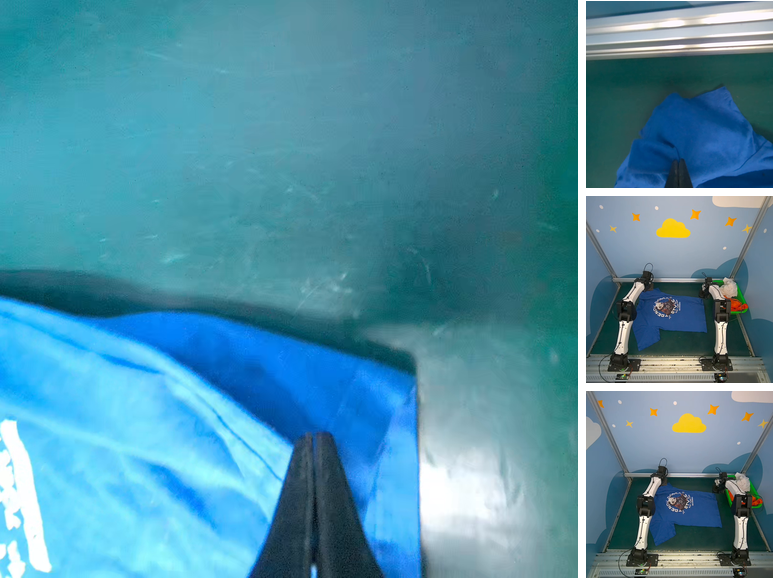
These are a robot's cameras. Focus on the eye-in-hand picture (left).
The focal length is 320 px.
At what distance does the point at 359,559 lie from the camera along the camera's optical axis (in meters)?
0.058

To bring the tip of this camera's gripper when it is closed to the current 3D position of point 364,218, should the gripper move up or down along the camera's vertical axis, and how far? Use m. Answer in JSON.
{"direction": "up", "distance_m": 0.069}

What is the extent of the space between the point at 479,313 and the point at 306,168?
0.076 m

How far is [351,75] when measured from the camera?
0.342 feet

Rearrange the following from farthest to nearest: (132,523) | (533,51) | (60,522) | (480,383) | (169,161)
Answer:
(60,522)
(132,523)
(169,161)
(480,383)
(533,51)

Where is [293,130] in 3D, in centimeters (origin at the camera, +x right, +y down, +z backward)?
(0.2, -5.4, -11.4)

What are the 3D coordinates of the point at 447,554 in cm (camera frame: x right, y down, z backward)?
(6.2, 9.6, -12.7)

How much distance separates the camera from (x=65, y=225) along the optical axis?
15.8cm

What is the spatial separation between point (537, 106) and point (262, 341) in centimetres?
11.7

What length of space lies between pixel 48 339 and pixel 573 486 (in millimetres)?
226

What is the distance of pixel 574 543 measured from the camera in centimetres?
11.0

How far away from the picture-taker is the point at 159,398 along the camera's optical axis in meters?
0.148

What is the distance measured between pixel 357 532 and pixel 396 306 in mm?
69

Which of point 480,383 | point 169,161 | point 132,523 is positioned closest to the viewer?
point 480,383

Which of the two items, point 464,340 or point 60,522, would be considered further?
point 60,522

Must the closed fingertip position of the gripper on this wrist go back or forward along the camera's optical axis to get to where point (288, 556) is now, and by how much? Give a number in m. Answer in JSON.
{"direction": "back", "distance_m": 0.037}

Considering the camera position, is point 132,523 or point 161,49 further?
point 132,523

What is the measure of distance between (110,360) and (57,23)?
5.46 inches

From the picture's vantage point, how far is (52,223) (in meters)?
0.161

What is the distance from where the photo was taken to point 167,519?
0.547ft

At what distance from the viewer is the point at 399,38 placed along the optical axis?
9.7cm

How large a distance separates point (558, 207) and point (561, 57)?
0.040m

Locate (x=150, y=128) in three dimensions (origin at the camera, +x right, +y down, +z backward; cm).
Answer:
(-5.7, -6.2, -13.4)

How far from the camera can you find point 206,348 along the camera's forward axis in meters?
0.140

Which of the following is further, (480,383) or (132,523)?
(132,523)

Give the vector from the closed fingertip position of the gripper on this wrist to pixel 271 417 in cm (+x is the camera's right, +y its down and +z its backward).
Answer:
(-1.1, 0.1, -3.3)

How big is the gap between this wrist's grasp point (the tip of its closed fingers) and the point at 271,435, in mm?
33
